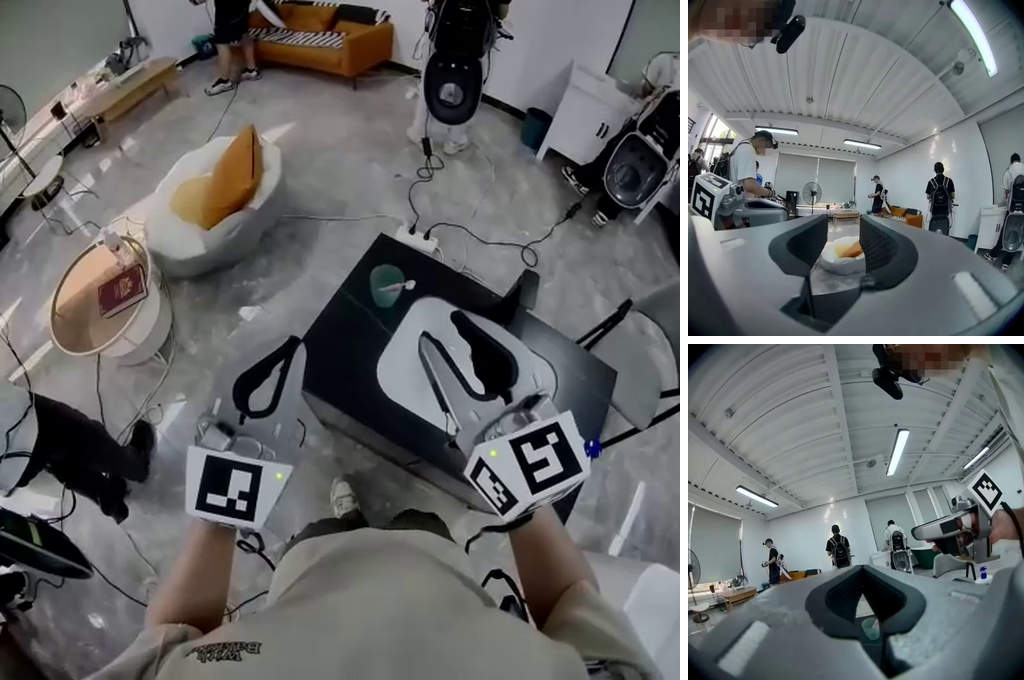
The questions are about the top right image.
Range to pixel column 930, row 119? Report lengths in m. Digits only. 1.94
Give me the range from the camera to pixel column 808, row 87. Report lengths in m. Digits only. 1.25
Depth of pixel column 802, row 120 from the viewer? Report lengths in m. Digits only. 1.88
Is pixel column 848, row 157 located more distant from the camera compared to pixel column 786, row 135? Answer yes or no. Yes.
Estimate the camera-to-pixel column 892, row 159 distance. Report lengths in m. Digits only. 3.83
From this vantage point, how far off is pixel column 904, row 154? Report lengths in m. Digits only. 3.29
